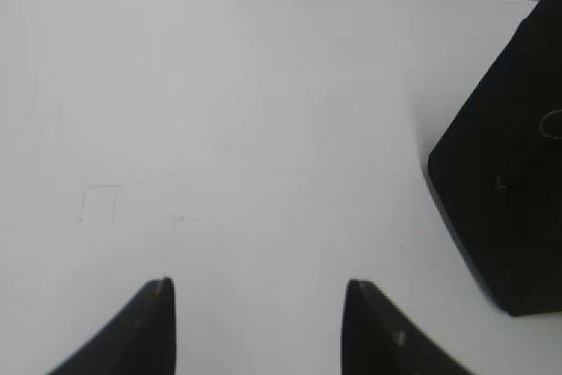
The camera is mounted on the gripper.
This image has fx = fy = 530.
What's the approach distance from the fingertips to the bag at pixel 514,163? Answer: About 24.9 centimetres
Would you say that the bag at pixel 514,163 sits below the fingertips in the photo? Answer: No
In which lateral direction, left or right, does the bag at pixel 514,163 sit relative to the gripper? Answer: Right
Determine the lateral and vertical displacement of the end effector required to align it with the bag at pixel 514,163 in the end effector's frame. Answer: Right 17.6 centimetres / down 4.9 centimetres
